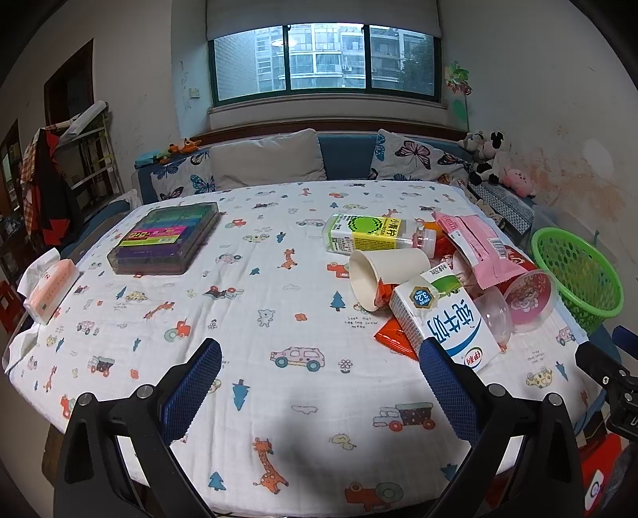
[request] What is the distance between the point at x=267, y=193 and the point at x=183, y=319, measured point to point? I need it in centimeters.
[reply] About 42.3 centimeters.
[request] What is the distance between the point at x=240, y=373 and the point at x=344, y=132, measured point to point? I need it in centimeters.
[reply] About 143.3 centimeters.
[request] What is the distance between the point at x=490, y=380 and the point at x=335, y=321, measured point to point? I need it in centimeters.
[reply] About 18.9 centimeters.
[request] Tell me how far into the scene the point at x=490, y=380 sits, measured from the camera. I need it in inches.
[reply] I'd say 7.5 inches.
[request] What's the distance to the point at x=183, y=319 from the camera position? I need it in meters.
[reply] It's roughly 0.278 meters from the lens.
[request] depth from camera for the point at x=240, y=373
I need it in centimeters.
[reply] Roughly 22.2 centimeters.
